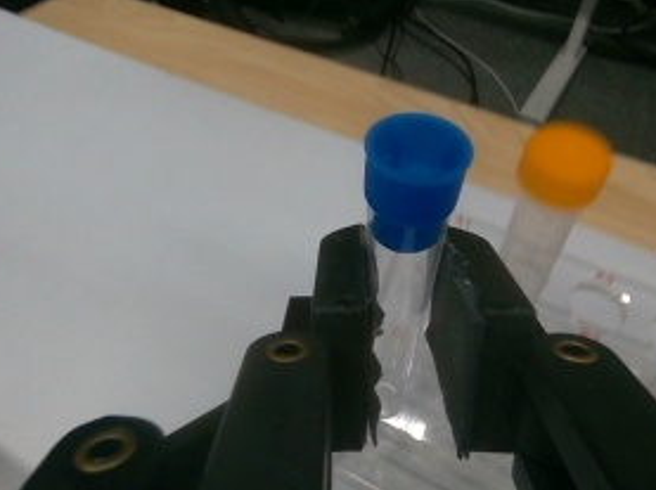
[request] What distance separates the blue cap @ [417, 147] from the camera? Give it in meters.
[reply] 0.067m.
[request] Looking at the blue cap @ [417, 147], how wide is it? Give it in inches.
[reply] 0.5in.
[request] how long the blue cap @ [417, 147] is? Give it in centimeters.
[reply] 1.9cm.
